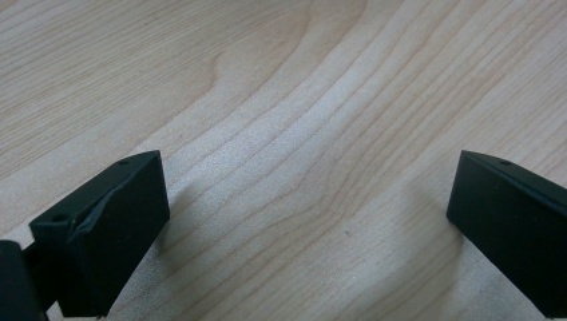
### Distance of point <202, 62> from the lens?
about 13.8 cm

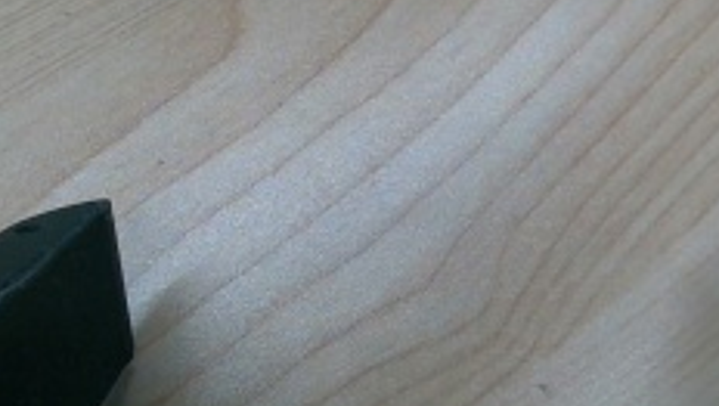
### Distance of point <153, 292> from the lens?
about 11.3 cm

